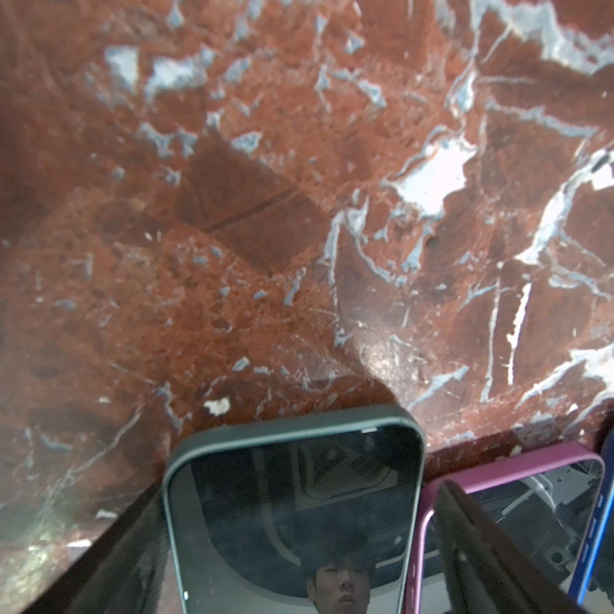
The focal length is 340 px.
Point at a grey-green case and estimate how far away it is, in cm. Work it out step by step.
Pixel: (291, 530)
Edge pixels: (163, 509), (414, 509)
Size in the image = 414 - 163 = 251 px
Actual size: about 7.2 cm
Distance from the camera = focal length * actual size / size in the image = 340 * 7.2 / 251 = 9.8 cm
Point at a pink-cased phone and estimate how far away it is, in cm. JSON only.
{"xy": [519, 472], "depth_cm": 11.1}
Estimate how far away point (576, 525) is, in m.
0.130
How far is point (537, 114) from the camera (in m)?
0.086
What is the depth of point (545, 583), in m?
0.061
